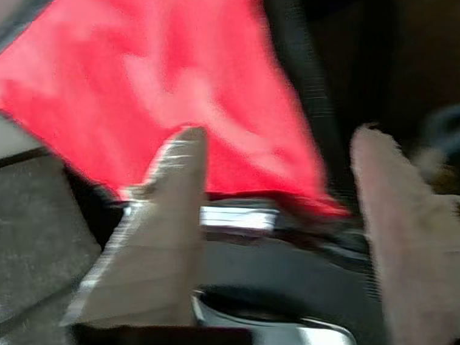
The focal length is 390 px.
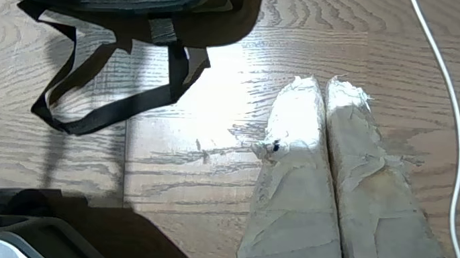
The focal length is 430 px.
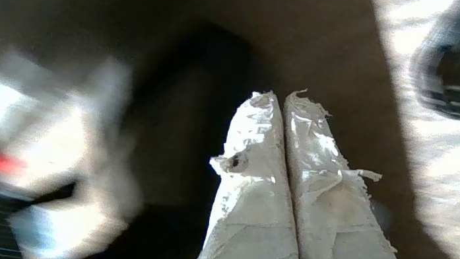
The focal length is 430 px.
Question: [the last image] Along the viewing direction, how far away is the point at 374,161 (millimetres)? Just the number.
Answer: 213

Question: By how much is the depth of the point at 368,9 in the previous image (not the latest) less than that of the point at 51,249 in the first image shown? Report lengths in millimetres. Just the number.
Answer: 186

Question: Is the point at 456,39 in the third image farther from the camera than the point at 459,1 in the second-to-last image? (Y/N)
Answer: N

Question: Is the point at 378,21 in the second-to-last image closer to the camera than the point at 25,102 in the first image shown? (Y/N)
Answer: N

